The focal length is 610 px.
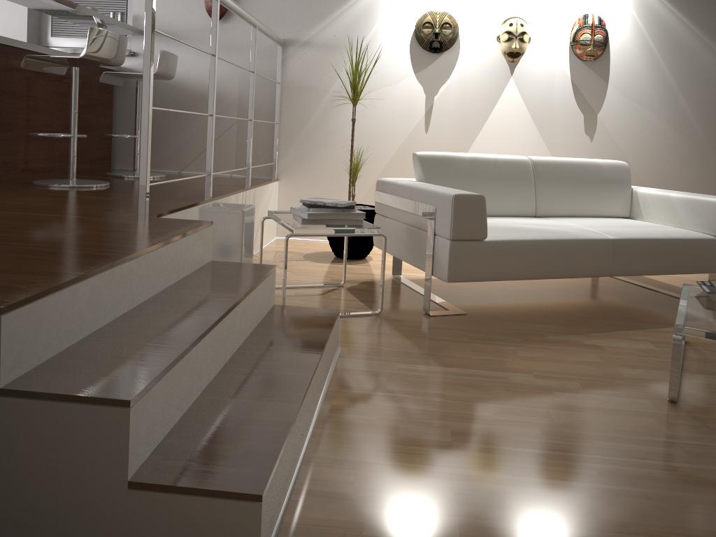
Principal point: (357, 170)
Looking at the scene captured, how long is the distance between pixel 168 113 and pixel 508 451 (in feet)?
12.4

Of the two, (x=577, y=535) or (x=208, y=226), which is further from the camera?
(x=208, y=226)

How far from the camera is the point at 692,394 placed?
204 cm

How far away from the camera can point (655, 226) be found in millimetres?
3337

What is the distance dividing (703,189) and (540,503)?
12.1 ft

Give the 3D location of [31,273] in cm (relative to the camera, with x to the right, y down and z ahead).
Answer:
(-74, 23, 138)

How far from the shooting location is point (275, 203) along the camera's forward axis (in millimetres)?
4546

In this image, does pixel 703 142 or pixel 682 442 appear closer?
pixel 682 442

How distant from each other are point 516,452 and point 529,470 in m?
0.08

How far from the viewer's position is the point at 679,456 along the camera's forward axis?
1.62 m

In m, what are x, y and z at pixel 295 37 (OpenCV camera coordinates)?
(-0.47, -0.99, 4.56)

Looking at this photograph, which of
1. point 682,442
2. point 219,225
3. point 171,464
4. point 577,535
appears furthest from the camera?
point 219,225

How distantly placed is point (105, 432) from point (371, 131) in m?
3.56

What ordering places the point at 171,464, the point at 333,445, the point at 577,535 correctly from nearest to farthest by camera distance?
1. the point at 171,464
2. the point at 577,535
3. the point at 333,445

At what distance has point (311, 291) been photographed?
123 inches

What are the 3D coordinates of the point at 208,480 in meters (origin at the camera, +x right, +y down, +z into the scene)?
(-0.28, 0.57, 1.13)

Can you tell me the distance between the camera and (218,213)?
8.20 ft

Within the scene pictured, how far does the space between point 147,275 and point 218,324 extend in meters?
0.29

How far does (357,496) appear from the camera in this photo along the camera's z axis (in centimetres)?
137

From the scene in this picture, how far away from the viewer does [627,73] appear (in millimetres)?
4366

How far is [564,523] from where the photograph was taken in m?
1.30

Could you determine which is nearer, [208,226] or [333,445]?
[333,445]

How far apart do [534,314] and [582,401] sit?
97cm
